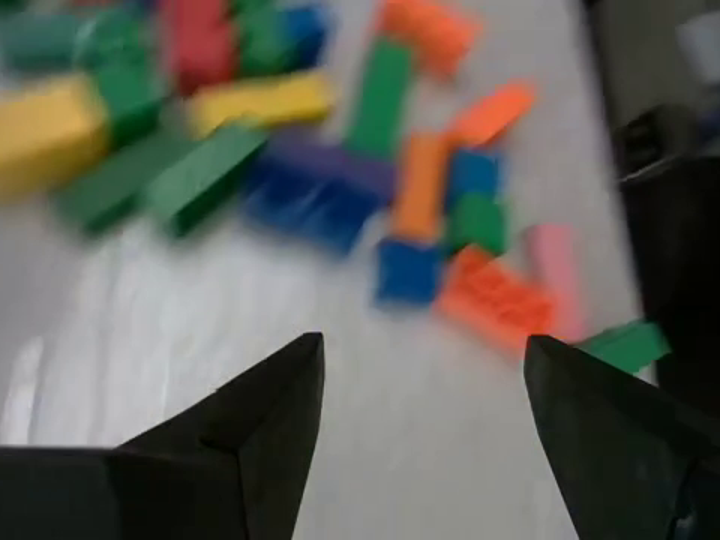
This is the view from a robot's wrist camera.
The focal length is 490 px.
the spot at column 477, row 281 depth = 26 cm
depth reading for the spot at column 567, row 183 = 34 cm
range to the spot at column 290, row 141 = 27 cm
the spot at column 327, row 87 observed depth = 28 cm
